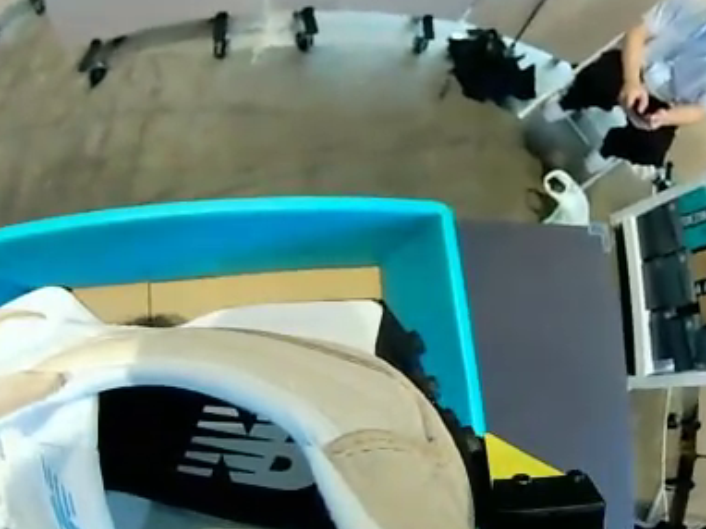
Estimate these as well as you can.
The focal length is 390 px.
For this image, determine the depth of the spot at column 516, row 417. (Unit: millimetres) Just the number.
357
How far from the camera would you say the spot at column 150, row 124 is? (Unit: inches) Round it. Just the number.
45
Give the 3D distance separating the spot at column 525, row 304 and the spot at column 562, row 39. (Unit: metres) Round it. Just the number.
1.66
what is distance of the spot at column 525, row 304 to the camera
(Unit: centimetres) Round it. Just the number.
39
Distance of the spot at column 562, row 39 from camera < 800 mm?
No.
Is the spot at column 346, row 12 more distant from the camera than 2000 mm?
No.
